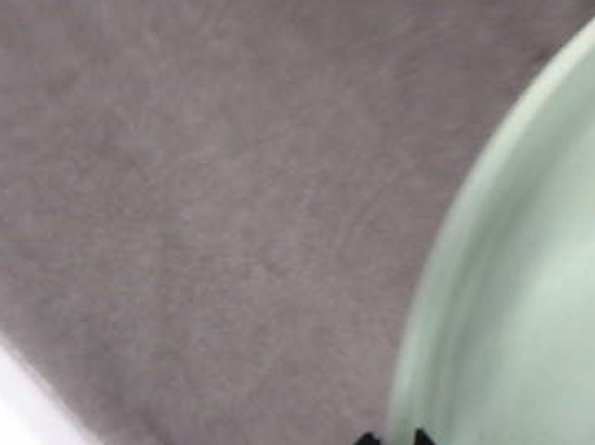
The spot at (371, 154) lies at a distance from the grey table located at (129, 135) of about 10.1cm.
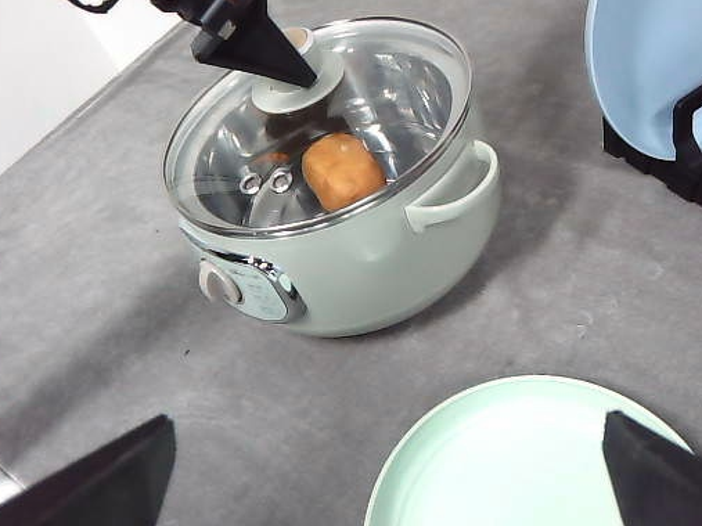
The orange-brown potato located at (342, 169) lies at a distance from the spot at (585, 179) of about 21.0cm.
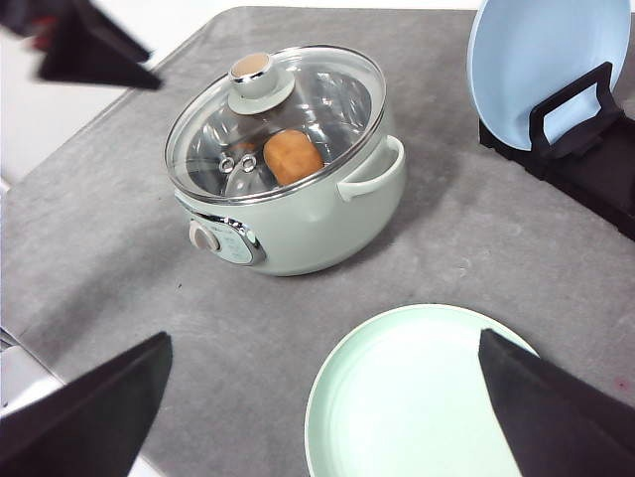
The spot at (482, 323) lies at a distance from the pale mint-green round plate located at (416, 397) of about 8.4cm.
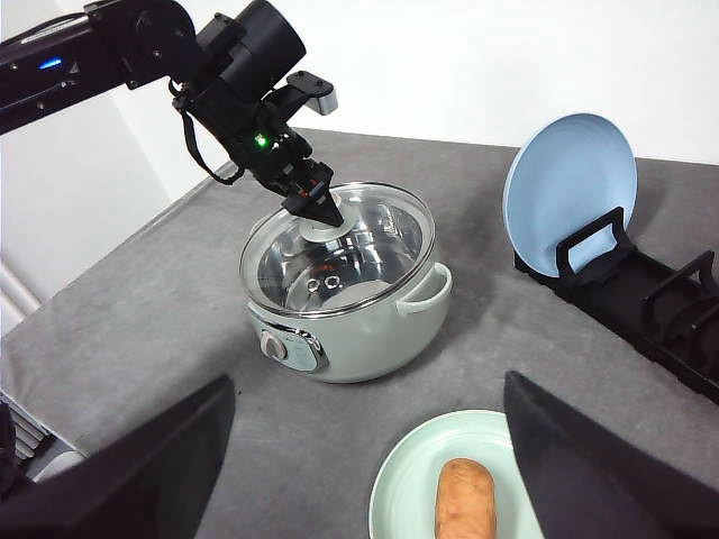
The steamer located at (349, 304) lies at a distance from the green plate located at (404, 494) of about 19.3cm.
